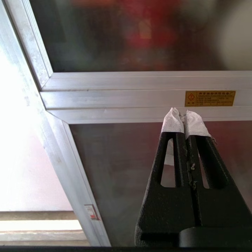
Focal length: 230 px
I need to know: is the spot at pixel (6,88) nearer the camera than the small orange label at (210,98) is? No
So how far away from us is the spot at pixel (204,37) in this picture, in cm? 32.2
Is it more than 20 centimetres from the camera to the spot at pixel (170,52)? Yes
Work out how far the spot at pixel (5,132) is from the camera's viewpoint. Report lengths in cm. 77.4
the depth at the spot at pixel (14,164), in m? 0.877
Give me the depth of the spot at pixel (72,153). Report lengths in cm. 51.6
